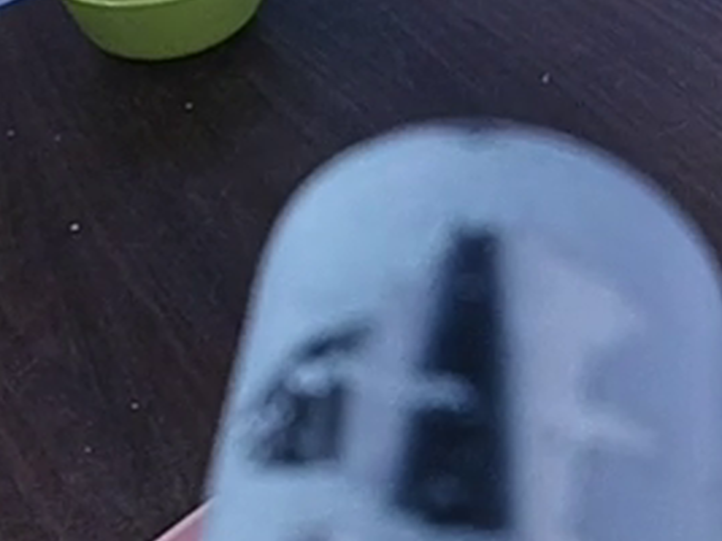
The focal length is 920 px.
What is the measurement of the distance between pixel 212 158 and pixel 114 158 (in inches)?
1.74

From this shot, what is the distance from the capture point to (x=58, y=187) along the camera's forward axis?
1.248 ft

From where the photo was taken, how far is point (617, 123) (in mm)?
388

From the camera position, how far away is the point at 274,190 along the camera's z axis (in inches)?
14.62

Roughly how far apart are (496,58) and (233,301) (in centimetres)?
17.7

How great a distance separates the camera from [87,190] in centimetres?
37.8

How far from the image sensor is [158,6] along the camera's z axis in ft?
1.242

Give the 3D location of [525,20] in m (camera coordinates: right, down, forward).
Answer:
(0.080, -0.124, 0.439)

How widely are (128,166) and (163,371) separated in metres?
0.108

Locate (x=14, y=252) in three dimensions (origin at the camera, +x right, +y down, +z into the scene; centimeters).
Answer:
(-14.1, -0.6, 35.7)

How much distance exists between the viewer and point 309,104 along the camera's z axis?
405mm

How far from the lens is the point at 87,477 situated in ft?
0.961

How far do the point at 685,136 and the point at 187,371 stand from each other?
23.1cm

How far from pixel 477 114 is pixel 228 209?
11.7cm

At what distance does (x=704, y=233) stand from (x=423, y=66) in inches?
6.03

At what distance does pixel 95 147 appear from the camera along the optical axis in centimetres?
39.5

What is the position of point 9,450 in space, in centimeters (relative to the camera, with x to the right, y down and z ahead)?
(-12.3, 6.2, 30.1)

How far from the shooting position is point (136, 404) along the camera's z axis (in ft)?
1.017
